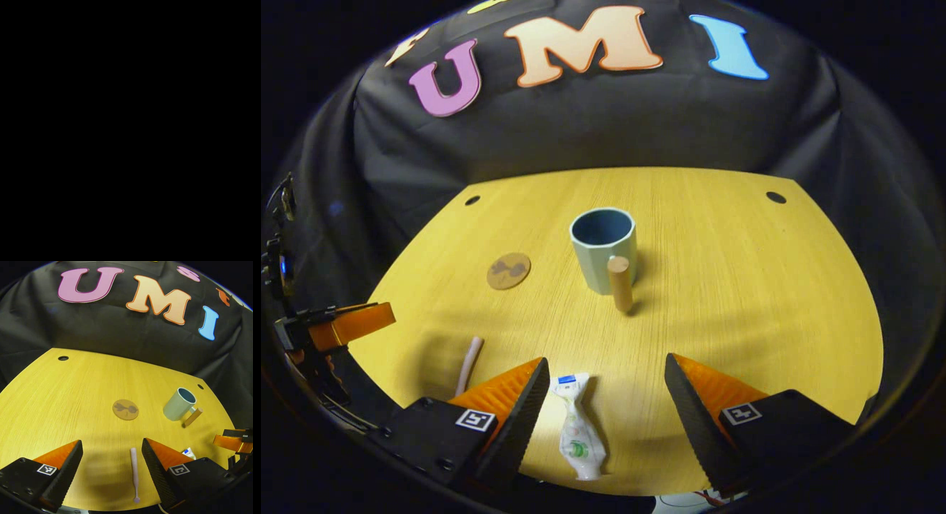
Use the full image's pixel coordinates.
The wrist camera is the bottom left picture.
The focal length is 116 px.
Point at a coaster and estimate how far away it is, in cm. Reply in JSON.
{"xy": [125, 409], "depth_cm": 33.9}
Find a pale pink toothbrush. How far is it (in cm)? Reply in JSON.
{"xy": [134, 473], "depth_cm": 19.4}
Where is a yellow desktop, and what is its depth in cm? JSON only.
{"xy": [69, 406], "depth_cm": 31.1}
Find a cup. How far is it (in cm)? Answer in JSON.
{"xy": [179, 403], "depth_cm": 29.7}
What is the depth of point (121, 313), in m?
0.472
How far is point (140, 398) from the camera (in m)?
0.396
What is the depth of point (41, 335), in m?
0.514
